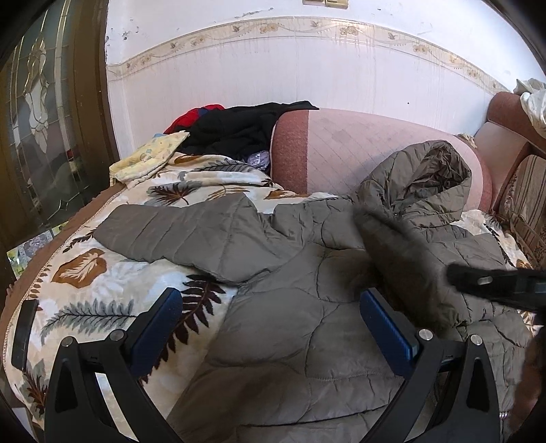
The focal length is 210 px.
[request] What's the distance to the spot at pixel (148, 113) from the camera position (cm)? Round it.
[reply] ~78 cm
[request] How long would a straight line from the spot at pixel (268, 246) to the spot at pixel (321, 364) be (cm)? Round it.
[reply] ~17 cm
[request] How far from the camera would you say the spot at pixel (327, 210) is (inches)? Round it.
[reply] ~15 in
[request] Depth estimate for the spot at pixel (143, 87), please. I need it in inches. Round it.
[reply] ~27 in
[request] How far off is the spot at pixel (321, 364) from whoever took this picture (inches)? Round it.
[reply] ~7 in
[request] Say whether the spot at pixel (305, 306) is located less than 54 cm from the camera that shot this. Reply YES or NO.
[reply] YES
